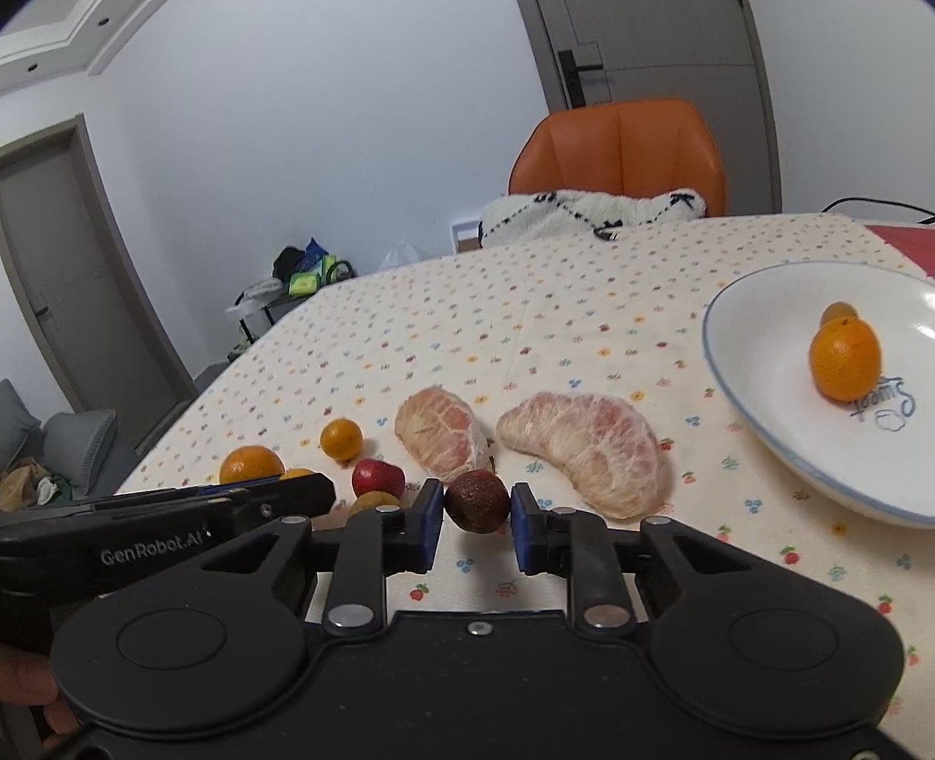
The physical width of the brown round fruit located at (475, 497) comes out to 1.9 cm.
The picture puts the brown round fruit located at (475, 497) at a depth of 13.0 cm.
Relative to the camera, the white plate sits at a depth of 20.1 cm.
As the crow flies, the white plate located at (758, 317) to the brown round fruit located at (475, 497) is 18.3 cm.
